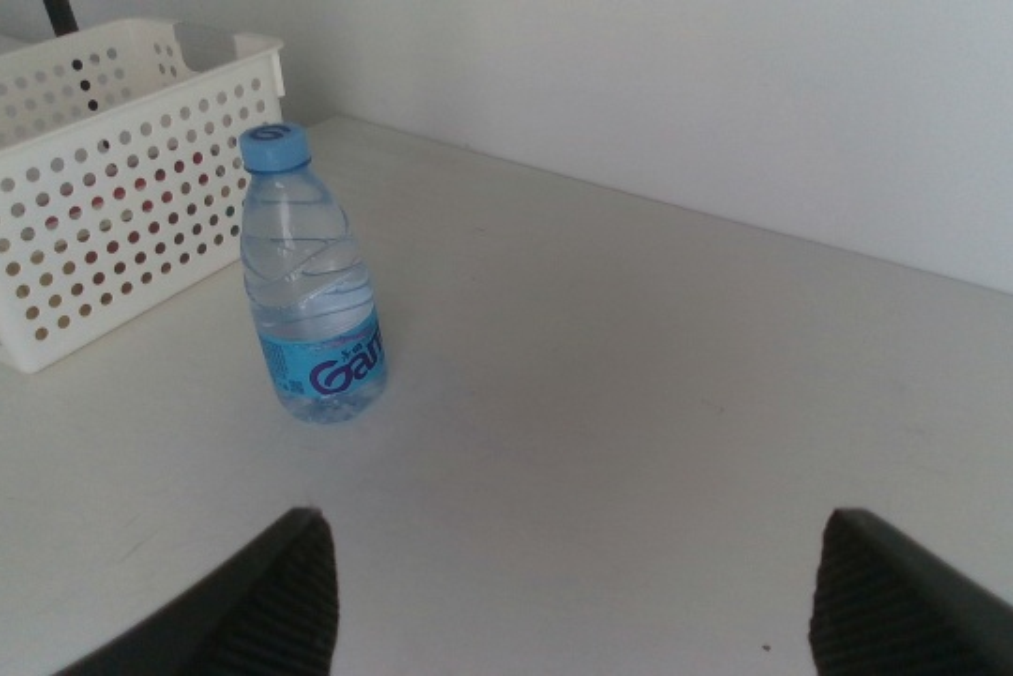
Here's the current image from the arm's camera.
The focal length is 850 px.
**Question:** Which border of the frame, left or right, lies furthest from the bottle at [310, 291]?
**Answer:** right

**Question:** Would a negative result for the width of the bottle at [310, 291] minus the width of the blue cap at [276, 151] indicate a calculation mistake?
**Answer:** yes

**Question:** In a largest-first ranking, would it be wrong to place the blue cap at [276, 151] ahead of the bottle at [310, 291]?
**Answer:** yes

